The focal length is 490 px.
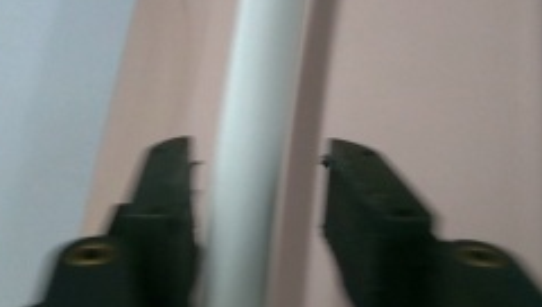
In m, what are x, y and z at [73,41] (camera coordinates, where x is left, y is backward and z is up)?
(0.149, -0.362, 0.084)

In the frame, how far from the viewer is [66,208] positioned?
0.319 metres

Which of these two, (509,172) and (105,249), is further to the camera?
(509,172)

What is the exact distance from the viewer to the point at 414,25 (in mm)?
186

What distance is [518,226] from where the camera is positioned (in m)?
0.159

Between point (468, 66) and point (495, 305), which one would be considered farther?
point (468, 66)

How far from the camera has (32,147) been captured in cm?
33.3

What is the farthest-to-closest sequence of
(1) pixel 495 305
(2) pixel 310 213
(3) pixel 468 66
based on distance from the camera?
(3) pixel 468 66 → (2) pixel 310 213 → (1) pixel 495 305

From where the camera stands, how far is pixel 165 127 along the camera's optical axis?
0.188 m

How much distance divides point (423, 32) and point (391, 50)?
0.045ft

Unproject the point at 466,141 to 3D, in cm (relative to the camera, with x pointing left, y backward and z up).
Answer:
(-6.4, -16.9, 0.4)

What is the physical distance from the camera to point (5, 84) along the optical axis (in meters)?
0.349

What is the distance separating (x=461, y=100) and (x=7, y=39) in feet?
1.084

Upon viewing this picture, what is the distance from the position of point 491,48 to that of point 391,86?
0.038 m

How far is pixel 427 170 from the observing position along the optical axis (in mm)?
166

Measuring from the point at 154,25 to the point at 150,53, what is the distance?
0.044 feet

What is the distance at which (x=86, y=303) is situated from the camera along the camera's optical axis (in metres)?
0.061

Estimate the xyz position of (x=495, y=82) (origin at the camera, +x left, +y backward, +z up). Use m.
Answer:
(-0.077, -0.178, 0.024)

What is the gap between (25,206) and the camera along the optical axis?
0.319 meters

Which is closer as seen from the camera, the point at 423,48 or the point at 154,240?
the point at 154,240

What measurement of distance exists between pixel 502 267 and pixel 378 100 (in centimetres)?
10.7

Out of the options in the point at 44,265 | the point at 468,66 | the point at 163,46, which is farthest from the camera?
the point at 44,265

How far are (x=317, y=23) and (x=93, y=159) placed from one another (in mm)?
209
